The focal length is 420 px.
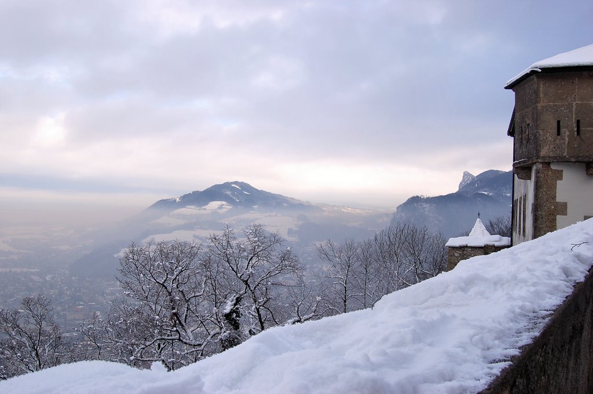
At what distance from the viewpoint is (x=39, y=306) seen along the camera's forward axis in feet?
83.9

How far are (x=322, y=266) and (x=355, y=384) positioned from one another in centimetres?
4448

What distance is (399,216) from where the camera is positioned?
210 feet

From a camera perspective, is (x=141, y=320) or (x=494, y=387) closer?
(x=494, y=387)

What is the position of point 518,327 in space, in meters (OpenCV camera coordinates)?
(1.64, 0.97, 3.12)

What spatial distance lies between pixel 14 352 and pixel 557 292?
25042 millimetres

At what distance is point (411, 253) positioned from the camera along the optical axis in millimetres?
33688

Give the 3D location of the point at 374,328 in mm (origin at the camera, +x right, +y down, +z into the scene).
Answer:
(567, 962, 3066)

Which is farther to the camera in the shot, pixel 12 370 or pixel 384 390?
pixel 12 370

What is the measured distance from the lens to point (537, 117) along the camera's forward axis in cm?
1259

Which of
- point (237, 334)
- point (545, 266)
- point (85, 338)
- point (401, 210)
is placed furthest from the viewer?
point (401, 210)

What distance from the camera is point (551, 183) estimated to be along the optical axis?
41.0ft

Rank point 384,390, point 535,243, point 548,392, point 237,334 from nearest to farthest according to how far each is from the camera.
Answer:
point 384,390 → point 548,392 → point 535,243 → point 237,334

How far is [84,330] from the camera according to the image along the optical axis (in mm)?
26250

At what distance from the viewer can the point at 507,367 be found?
2482 mm

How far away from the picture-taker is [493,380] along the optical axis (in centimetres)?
232

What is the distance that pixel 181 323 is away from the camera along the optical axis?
63.1 ft

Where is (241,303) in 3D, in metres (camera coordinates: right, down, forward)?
(-2.79, 5.37, 21.20)

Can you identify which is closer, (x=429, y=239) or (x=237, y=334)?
(x=237, y=334)

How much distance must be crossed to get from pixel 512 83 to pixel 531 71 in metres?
1.22

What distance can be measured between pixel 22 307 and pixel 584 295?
30808 millimetres

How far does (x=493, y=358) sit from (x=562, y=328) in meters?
1.42

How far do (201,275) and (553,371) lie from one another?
796 inches
